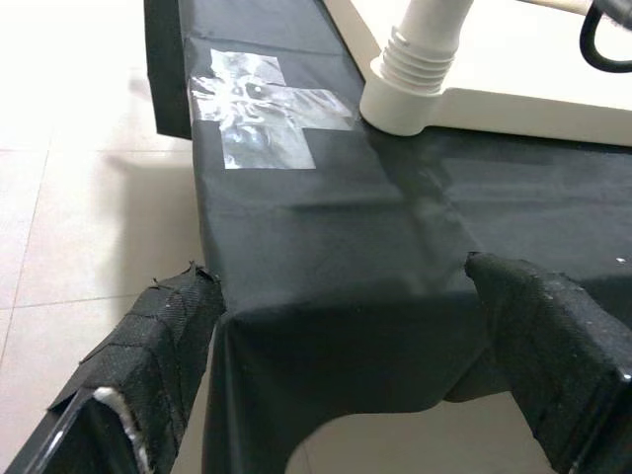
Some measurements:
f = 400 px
(1) distance camera the ribbed white stub @ (407, 74)
Solution: Around 24.6 cm
(2) Compute the depth of pixel (364, 187) in camera coordinates.
Solution: Around 22.8 cm
(3) How far from pixel (297, 268) is the ribbed white stub @ (407, 74)?
Solution: Around 14.7 cm
(4) Distance of pixel (203, 43) from the lens?
Solution: Around 30.2 cm
(5) depth from camera for pixel (384, 163)
Solution: Around 24.9 cm
(6) Say the depth of pixel (538, 367).
Solution: Around 7.5 cm
